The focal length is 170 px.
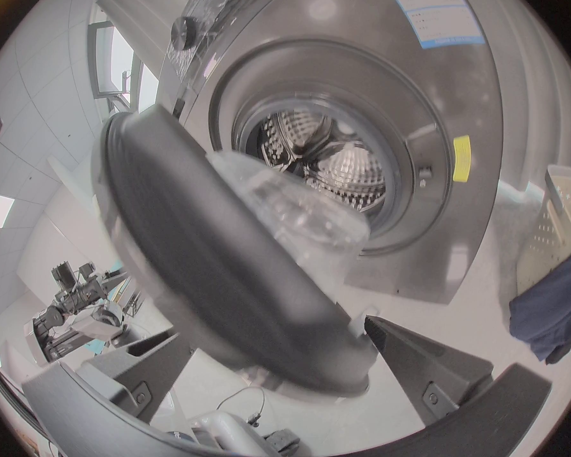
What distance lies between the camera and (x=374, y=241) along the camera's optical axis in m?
0.33

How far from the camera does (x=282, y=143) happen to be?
60.1cm

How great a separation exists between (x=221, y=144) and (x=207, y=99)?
0.11 metres

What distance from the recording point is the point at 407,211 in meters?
0.23

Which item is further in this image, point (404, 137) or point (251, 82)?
point (251, 82)

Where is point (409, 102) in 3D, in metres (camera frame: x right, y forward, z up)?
(0.125, 0.119, 0.128)

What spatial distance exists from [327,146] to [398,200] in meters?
0.40

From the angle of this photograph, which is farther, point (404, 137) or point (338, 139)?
point (338, 139)

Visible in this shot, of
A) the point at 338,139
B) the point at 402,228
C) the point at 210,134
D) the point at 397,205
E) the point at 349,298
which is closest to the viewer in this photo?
the point at 397,205

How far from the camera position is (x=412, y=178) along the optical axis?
0.605 ft

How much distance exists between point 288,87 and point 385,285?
53.3 centimetres

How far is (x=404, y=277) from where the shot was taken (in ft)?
1.16

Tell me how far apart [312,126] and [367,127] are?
39.2 cm

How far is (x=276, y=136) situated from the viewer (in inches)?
21.98

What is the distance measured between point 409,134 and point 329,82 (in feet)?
0.35

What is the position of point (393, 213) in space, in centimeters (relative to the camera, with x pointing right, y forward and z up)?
(17.8, 24.6, 2.5)

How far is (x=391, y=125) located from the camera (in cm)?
15.3

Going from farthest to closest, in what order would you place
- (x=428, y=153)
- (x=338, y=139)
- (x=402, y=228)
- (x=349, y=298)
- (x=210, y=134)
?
(x=349, y=298), (x=338, y=139), (x=210, y=134), (x=402, y=228), (x=428, y=153)

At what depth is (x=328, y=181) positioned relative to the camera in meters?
0.60

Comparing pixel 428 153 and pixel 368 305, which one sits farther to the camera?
pixel 368 305

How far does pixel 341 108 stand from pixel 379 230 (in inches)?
8.70

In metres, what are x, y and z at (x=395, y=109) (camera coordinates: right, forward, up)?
(0.117, 0.135, 0.127)

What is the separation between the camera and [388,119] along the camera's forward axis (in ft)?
0.49
